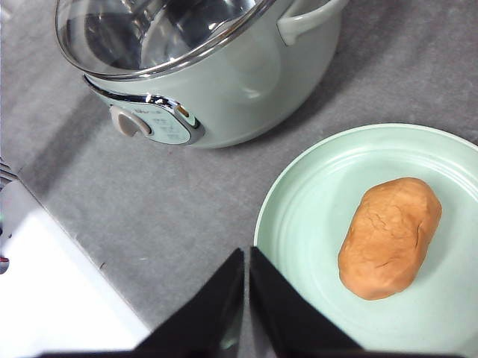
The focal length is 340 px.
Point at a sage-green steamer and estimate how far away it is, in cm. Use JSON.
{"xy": [225, 97], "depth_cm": 26.5}
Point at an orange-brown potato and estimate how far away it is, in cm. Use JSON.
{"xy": [389, 237], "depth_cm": 21.7}
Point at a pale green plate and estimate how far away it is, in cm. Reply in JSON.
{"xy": [314, 209], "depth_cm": 29.6}
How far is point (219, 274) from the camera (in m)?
0.102
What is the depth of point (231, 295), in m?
0.089
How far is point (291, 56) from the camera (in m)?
0.262
